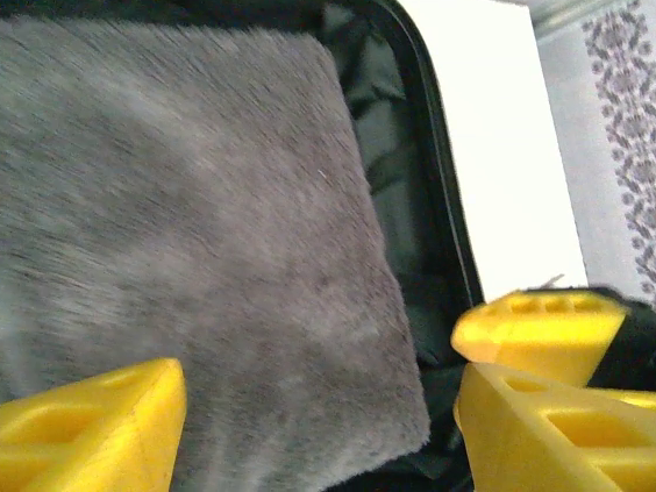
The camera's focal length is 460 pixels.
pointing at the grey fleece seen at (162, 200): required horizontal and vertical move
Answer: left: 0.059 meters and up: 0.004 meters
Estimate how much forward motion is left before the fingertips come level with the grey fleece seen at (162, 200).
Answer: roughly 0.083 meters
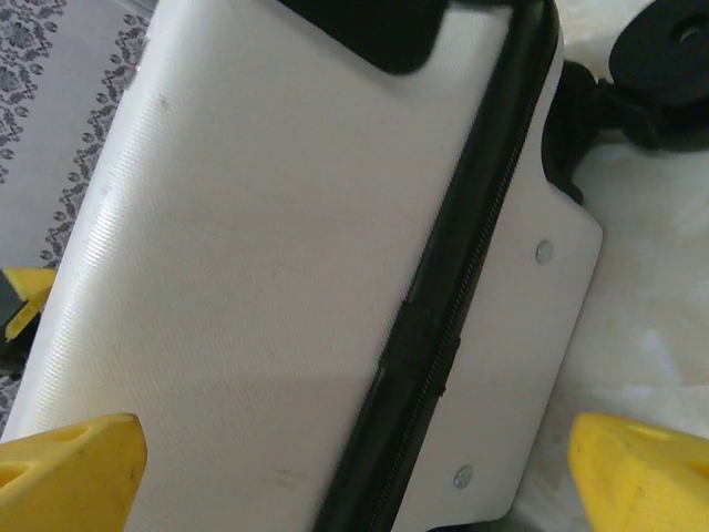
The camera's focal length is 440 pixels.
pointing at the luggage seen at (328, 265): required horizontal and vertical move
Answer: left: 0.008 meters and up: 0.015 meters
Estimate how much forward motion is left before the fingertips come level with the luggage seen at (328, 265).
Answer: roughly 0.053 meters
